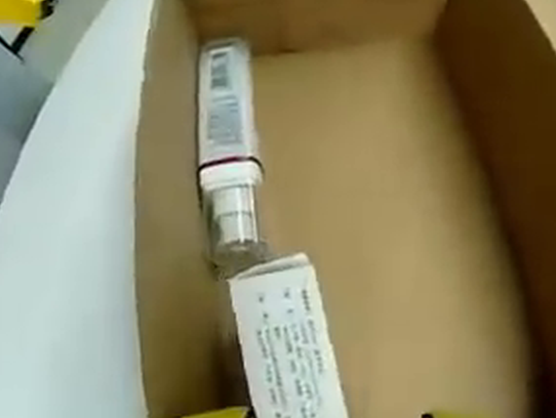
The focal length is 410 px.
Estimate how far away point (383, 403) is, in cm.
16.9
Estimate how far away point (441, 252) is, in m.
0.196
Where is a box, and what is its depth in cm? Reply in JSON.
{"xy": [496, 178], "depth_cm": 20.2}
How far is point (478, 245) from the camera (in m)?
0.198
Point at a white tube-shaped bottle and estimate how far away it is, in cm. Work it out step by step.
Pixel: (231, 172)
Edge pixels: (200, 158), (259, 156)
Size in the image = √((259 − 200)² + (158 − 156)²) = 59 px
Physical size ≈ 2.7 cm
Distance from the camera = focal length × physical size ÷ size in the image = 410 × 2.7 ÷ 59 = 18.8 cm
